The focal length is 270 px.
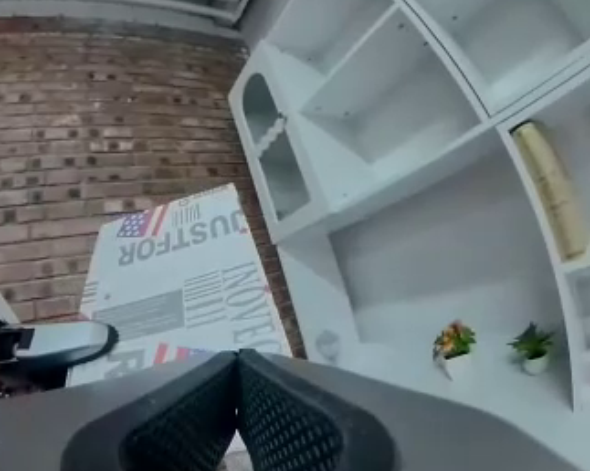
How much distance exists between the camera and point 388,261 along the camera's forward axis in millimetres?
947

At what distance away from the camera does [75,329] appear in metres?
0.162

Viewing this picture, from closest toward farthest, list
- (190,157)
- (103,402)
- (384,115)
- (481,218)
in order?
1. (103,402)
2. (481,218)
3. (384,115)
4. (190,157)

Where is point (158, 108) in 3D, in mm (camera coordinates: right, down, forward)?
(-539, -514, 951)

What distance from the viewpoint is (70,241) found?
64.7 centimetres

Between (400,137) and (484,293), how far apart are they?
497 millimetres

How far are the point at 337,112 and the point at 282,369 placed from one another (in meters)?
0.861

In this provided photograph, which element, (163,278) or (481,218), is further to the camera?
(481,218)

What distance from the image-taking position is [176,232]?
243mm

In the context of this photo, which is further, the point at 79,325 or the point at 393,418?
the point at 79,325

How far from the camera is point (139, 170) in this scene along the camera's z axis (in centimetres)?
84.0

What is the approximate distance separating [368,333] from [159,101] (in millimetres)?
1242

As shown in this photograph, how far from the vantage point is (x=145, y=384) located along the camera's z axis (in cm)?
7.4

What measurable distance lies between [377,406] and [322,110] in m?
0.835

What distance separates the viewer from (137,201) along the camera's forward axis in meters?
0.809

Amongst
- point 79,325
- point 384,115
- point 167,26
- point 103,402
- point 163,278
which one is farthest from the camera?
point 167,26

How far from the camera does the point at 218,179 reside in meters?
1.022

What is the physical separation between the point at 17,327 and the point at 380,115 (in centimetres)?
94.9

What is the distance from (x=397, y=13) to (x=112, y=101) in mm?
994

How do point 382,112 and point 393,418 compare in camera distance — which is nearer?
point 393,418

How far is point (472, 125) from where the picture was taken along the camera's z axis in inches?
25.11

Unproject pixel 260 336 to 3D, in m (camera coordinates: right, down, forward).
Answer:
(-0.021, 0.067, 0.176)

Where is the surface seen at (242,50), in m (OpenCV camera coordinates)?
(-0.274, -1.086, 1.395)
